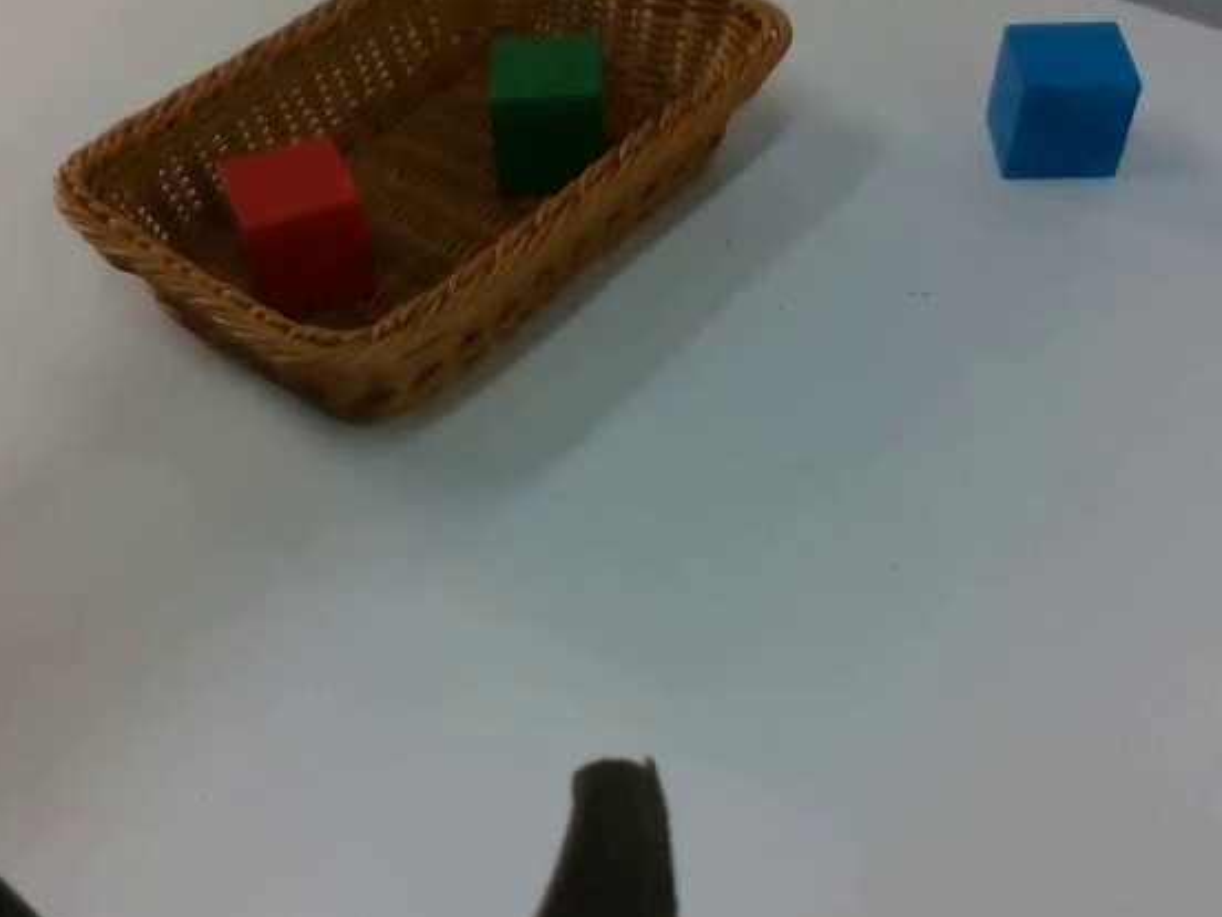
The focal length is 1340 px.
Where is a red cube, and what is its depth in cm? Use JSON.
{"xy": [295, 202], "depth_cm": 53.7}
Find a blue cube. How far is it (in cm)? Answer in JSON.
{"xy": [1068, 87], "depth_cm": 57.5}
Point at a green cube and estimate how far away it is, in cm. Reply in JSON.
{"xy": [545, 76], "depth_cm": 58.4}
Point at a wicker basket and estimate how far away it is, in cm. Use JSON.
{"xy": [384, 69], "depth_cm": 65.4}
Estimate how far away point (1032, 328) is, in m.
0.549
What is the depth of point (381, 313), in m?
0.566
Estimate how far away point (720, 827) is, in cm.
41.7
